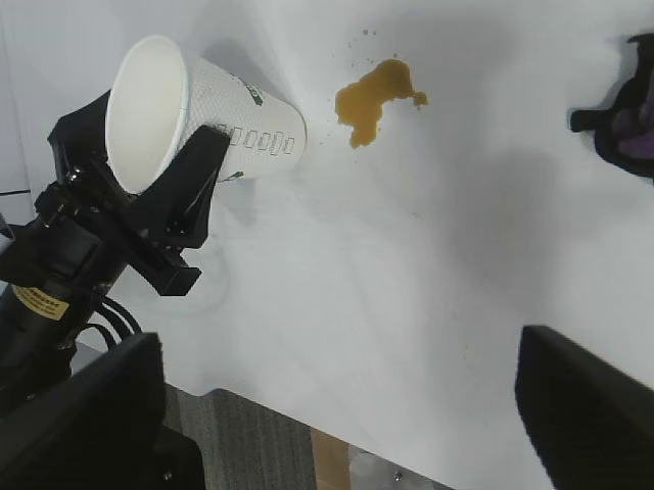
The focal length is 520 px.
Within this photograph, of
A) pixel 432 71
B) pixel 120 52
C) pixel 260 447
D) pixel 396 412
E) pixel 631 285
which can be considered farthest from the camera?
pixel 260 447

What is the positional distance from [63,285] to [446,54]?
264mm

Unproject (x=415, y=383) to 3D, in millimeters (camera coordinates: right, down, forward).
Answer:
(58, 103, 359)

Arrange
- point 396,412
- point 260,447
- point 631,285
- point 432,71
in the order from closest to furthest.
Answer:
point 631,285 < point 432,71 < point 396,412 < point 260,447

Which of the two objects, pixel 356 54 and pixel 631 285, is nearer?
pixel 631 285

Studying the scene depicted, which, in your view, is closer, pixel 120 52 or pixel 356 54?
pixel 356 54

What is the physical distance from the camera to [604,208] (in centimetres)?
26.8

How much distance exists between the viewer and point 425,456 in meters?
0.363

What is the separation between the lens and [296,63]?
15.16 inches

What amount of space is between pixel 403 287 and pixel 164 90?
19.6cm

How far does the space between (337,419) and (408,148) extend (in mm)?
219

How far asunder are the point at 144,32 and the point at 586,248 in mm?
433

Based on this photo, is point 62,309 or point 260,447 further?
point 260,447

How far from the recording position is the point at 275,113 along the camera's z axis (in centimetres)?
35.3

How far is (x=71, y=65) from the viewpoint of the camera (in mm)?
605

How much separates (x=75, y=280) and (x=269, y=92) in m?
0.196

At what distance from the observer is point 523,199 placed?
0.293m

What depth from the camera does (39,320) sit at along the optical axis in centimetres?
31.6

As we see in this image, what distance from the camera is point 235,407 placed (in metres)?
1.747

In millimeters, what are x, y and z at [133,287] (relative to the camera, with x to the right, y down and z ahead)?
(-222, 61, 594)

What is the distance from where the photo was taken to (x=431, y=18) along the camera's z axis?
1.023 feet

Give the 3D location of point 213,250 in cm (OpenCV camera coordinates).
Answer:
(-10.9, 1.6, 48.6)

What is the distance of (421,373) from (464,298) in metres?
0.065
